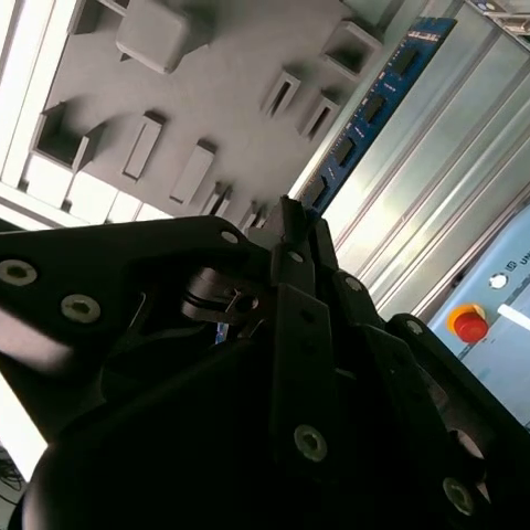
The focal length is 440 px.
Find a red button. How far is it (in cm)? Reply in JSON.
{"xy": [470, 326], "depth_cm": 40.7}
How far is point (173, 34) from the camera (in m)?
0.201
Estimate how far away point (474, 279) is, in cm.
40.5
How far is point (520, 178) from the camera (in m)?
0.393
